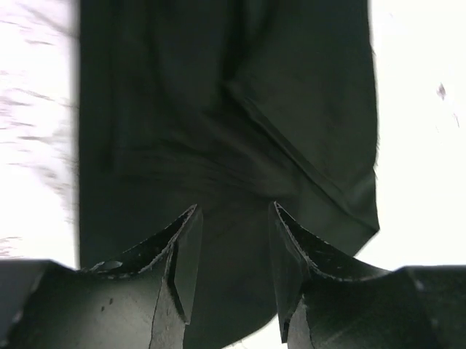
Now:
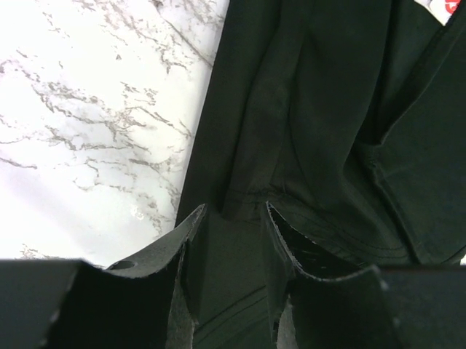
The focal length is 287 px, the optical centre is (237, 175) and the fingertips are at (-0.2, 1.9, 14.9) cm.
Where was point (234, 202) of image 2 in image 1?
[123, 158]
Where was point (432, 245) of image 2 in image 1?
[332, 171]
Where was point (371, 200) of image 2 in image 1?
[251, 135]
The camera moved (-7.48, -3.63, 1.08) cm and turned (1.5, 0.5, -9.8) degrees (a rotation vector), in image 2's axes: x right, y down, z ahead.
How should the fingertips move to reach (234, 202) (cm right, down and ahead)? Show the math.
Same point in image 1: (123, 158)
Lens distortion: small
With the camera's turn undone = (123, 158) rotated by (-1.5, -0.5, 9.8) degrees = (124, 146)
Shift in x = 124 − 234 = -110 px
Pixels from centre = 124 − 237 = -113 px
Depth = (focal length × move right − pixels from centre × move ahead) ÷ shift = (287 × (-7.48) − (-113) × 1.08) ÷ (-110) = (-2146.76 − (-122.04)) ÷ (-110) = -2024.72 ÷ (-110) = 18.4 cm
Right of the camera = (x − centre x) × depth ÷ focal length = (234 − 237) × 18.4 ÷ 287 = -0.2 cm
Down from the camera = (y − centre y) × depth ÷ focal length = (202 − 175) × 18.4 ÷ 287 = 1.7 cm
From the fingertips = (right, down, depth) − fingertips = (-0.2, 1.7, 18.4) − (-0.2, 1.9, 14.9) = (0.0, -0.2, 3.5) cm
Is that point where the fingertips would close? no
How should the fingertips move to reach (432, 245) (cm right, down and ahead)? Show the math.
Same point in image 1: (332, 171)
Lens distortion: small
With the camera's turn undone = (332, 171) rotated by (-1.5, -0.5, 9.8) degrees = (328, 194)
Shift in x = 328 − 432 = -104 px
Pixels from centre = 328 − 237 = 91 px
Depth = (focal length × move right − pixels from centre × move ahead) ÷ shift = (287 × (-7.48) − 91 × 1.08) ÷ (-104) = (-2146.76 − 98.28) ÷ (-104) = -2245.04 ÷ (-104) = 21.6 cm
Right of the camera ≈ 14.9 cm
Down from the camera ≈ 5.4 cm
From the fingertips = (right, down, depth) − fingertips = (14.9, 5.4, 21.6) − (-0.2, 1.9, 14.9) = (15.1, 3.5, 6.7) cm
Is that point where the fingertips would close? no
